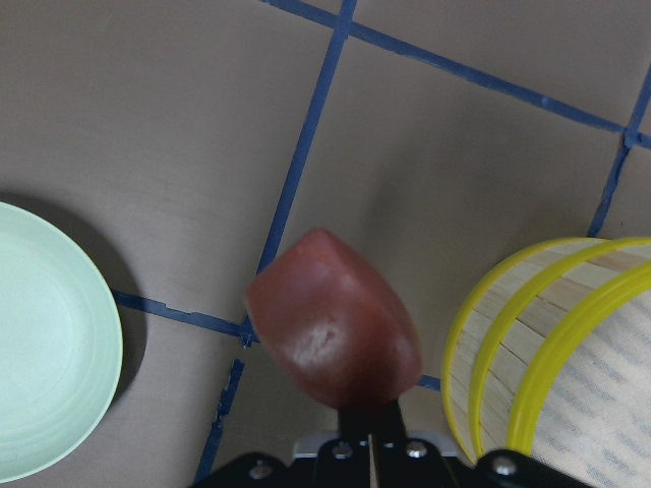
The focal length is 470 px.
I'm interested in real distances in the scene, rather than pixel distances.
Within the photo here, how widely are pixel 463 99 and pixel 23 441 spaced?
0.415 meters

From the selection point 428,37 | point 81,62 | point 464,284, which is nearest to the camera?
point 81,62

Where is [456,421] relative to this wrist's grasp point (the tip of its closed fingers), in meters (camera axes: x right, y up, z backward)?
(0.086, -0.077, -0.201)

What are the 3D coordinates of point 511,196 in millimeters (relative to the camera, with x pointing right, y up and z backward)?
(145, 39, -375)

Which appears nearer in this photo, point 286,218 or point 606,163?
point 286,218

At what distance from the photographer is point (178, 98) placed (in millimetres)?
339

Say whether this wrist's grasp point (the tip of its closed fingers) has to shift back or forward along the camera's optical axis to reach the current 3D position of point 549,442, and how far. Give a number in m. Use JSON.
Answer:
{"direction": "forward", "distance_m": 0.141}

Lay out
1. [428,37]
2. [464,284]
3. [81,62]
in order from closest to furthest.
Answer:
[81,62] → [428,37] → [464,284]

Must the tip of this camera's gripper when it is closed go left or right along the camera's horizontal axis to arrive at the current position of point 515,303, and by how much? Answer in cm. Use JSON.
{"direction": "right", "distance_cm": 11.4}

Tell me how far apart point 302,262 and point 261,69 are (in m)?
0.240

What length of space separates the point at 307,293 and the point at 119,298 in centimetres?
25.6

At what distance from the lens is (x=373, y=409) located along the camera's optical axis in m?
0.141

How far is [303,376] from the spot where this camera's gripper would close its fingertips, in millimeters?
31

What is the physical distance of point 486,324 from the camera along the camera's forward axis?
0.337m

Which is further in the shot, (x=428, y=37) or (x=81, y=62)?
(x=428, y=37)

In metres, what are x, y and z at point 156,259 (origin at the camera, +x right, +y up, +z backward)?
(-0.127, -0.010, -0.350)

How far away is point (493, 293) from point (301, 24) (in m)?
0.244

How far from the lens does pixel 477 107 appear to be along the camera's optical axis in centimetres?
36.4

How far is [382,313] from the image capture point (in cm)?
14.2

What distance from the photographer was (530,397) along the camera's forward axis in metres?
0.268

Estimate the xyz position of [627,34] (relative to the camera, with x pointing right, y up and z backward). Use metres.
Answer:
(0.236, 0.167, -0.370)

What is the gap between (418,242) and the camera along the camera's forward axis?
0.370 meters

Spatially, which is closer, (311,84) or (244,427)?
(311,84)

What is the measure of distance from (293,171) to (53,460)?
0.267 metres

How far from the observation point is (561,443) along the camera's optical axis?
303mm

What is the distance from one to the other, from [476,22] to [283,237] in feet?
0.717

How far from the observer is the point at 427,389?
0.385 meters
